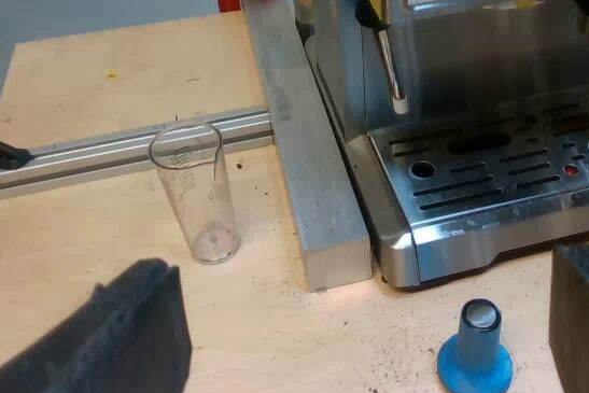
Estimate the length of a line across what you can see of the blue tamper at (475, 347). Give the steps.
Physical size ~ 4.4 cm
Edges: (440, 347), (506, 347)
Apparent size = 506 - 440 = 66 px
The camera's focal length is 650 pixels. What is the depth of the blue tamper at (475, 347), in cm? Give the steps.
Depth = focal length * physical size / apparent size = 650 * 4.4 / 66 = 43.3 cm
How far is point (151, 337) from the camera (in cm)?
10.2
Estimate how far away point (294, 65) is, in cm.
64.7
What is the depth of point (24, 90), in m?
0.717
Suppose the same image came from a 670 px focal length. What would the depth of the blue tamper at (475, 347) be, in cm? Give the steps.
Depth = focal length * physical size / apparent size = 670 * 4.4 / 66 = 44.7 cm
